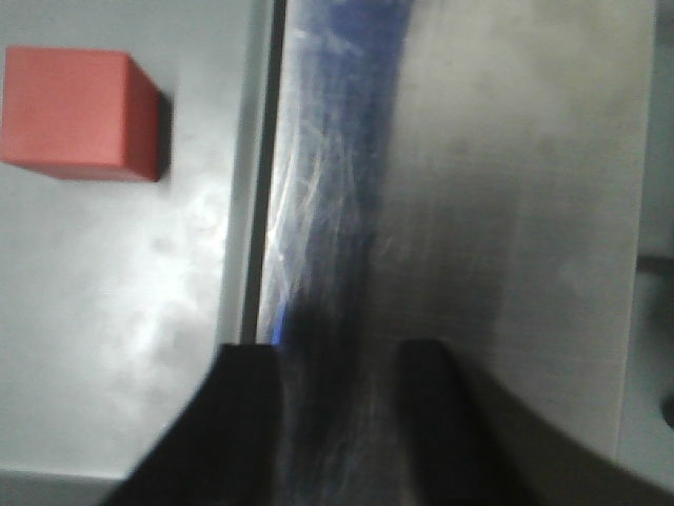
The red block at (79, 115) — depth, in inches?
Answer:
6 inches
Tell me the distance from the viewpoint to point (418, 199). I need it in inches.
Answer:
7 inches
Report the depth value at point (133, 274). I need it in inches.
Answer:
7 inches
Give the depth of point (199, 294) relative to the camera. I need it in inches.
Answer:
7 inches
